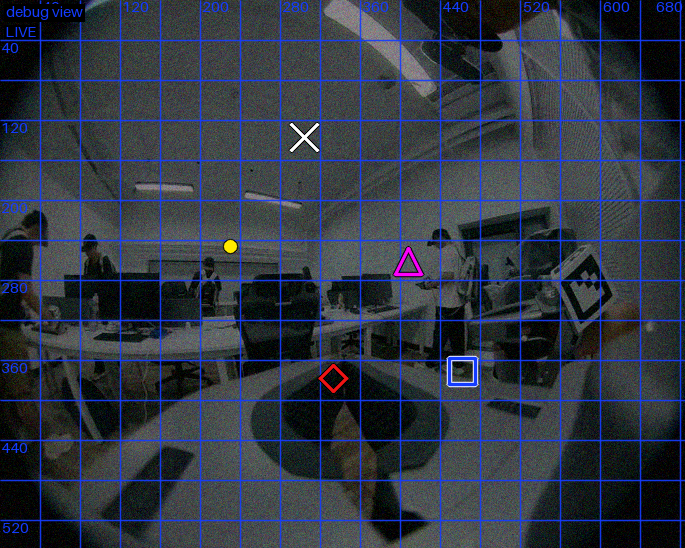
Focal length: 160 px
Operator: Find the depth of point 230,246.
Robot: 3.51 meters
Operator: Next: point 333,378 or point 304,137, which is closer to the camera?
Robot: Point 333,378
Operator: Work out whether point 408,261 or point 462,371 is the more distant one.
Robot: Point 408,261
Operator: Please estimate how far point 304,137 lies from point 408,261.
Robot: 2.59 meters
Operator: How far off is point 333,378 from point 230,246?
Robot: 4.45 meters
